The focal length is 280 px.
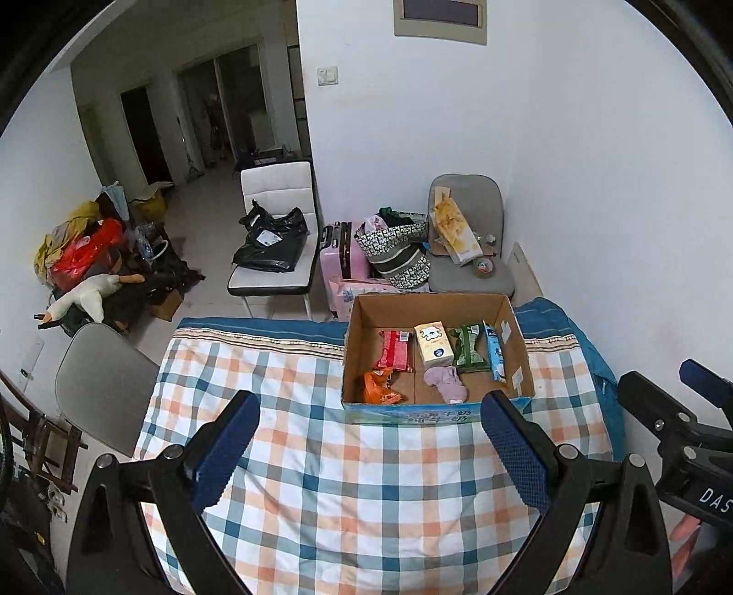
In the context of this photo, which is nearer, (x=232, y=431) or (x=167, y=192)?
(x=232, y=431)

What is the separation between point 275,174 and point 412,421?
1.264 m

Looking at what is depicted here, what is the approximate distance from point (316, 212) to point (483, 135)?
90.7cm

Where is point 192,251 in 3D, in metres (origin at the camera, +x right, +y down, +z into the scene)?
(-1.615, -0.541, 2.166)

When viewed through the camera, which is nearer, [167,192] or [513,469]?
[513,469]

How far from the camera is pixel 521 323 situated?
0.618 metres

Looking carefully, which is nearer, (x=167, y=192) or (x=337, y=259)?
(x=337, y=259)

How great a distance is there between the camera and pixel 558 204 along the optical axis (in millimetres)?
782

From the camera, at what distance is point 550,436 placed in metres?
0.445

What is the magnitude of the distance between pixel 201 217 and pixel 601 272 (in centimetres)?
334.3

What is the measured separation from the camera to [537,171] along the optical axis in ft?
2.925

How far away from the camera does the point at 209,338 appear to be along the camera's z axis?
641 millimetres

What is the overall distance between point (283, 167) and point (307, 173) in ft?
0.408

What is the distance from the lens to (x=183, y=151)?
3.232 meters

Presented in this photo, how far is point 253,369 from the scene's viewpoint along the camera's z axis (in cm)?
58.6

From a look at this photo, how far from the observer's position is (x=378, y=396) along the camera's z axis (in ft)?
1.633

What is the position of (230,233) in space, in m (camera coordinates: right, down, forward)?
(-1.280, -0.715, 2.303)
